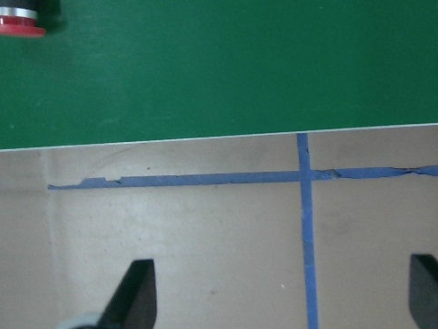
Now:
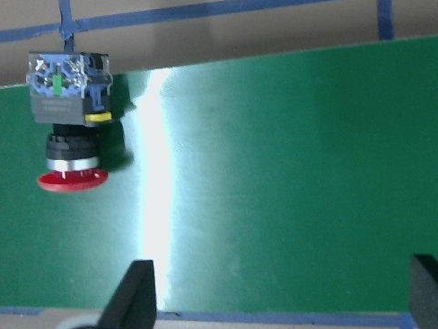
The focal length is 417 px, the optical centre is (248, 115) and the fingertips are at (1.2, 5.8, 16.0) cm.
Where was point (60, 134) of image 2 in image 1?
out of view
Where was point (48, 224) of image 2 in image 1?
out of view
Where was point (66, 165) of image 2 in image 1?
[9, 11]
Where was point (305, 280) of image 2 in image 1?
[203, 113]
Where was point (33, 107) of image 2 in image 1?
out of view
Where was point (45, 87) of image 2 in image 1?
out of view
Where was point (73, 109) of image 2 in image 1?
out of view
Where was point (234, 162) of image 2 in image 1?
[147, 22]
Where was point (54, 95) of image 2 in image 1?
out of view
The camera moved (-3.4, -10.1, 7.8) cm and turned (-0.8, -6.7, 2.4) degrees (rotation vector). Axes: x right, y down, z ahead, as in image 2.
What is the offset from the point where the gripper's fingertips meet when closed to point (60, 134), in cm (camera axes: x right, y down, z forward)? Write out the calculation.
In image 1: out of view, so can't triangulate
Estimated depth: about 24.5 cm
Right of the camera = (x - centre x) * depth / focal length = (60 - 248) * 24.5 / 417 = -11.0 cm
Down from the camera = (y - centre y) * depth / focal length = (134 - 115) * 24.5 / 417 = 1.1 cm
From the fingertips = (right, down, depth) - fingertips = (-11.0, 1.1, 24.5) - (1.2, 5.8, 16.0) = (-12.2, -4.7, 8.5) cm
Between the fingers? no
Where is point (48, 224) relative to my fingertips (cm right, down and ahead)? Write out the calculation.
In image 1: out of view, so can't triangulate
Estimated depth: about 27.6 cm
Right of the camera = (x - centre x) * depth / focal length = (48 - 248) * 27.6 / 417 = -13.2 cm
Down from the camera = (y - centre y) * depth / focal length = (224 - 115) * 27.6 / 417 = 7.2 cm
From the fingertips = (right, down, depth) - fingertips = (-13.2, 7.2, 27.6) - (1.2, 5.8, 16.0) = (-14.4, 1.4, 11.6) cm
Between the fingers? no
